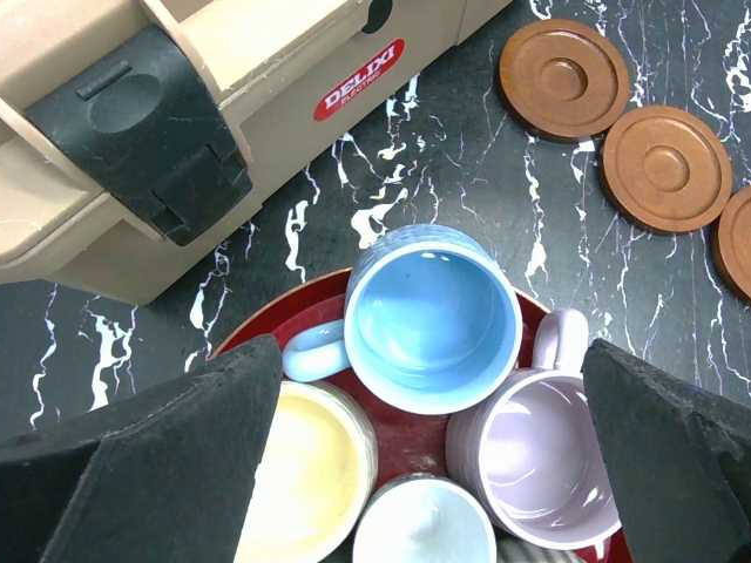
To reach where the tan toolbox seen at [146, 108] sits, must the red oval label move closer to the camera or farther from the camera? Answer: closer
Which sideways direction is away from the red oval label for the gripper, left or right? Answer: right
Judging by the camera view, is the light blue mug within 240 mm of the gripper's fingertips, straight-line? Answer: yes
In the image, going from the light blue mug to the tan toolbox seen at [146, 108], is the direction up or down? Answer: up
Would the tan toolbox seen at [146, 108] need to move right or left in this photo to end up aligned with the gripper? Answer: right
